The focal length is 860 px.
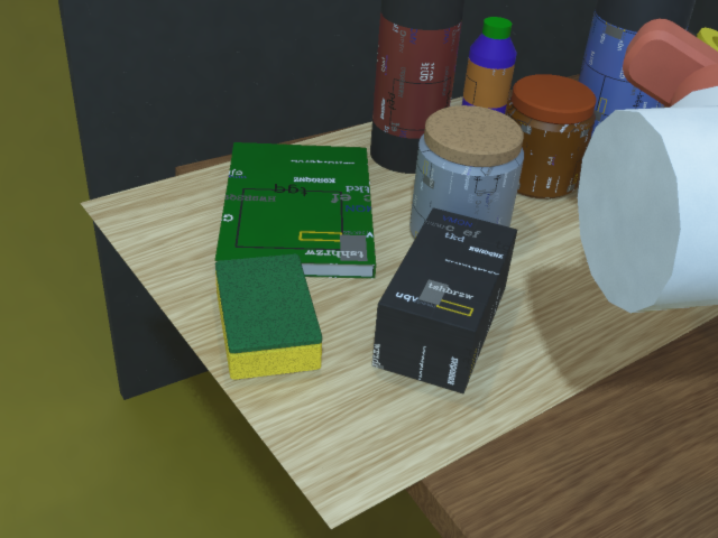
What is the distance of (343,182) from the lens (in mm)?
812

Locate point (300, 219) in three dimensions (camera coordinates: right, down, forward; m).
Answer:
(-0.052, -0.044, 0.759)

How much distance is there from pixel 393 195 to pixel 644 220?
416 mm

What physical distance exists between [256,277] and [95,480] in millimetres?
782

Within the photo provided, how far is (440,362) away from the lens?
61.2cm

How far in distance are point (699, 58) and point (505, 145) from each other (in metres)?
0.18

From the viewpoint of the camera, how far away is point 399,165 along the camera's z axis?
0.86 m

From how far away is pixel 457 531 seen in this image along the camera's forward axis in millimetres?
537

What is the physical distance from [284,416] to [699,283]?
0.30 meters

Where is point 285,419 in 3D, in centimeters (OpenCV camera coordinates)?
(-5.1, 10.4, 59.4)

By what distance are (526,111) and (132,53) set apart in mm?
557

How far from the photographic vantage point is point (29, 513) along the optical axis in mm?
1253

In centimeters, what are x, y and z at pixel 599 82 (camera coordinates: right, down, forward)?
(23.3, -18.1, 82.8)

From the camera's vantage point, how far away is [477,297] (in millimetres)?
613

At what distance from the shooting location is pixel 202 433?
1390 mm

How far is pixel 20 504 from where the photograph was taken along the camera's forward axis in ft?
4.15

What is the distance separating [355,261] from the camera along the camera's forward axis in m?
0.71
